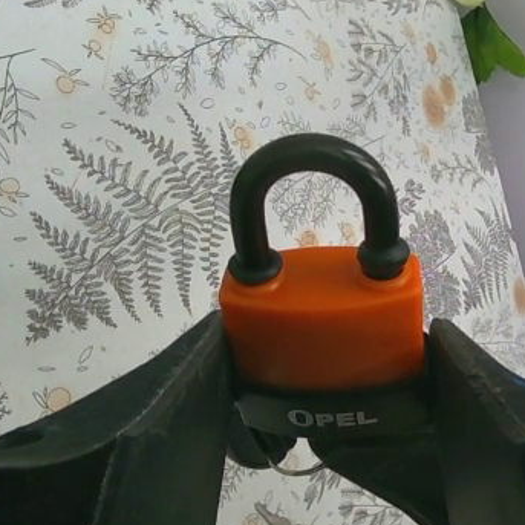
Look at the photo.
1. Interpolating halfway from the orange padlock toward the green leaf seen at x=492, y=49, is the new point to the left or right of where you started?
right
2. Starting from the centre of the picture, which direction leads away from the green leaf, left or right?
left
3. Would a depth camera at this viewpoint give the orange padlock a greater depth reading than the green leaf?
no
4. To hold on to the black shackle with a single half-width crop, which side should I cut away, right or left?
left
5. Using a camera frame where z increases straight out from the lens, is the z value of the green leaf smaller than that of the black shackle?
no
